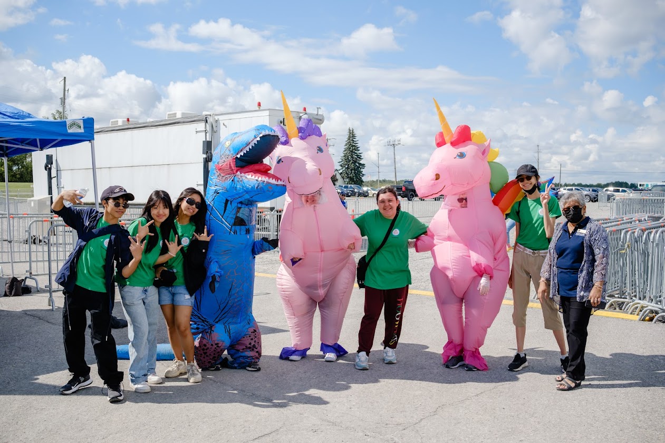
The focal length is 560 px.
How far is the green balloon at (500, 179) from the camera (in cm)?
538.3
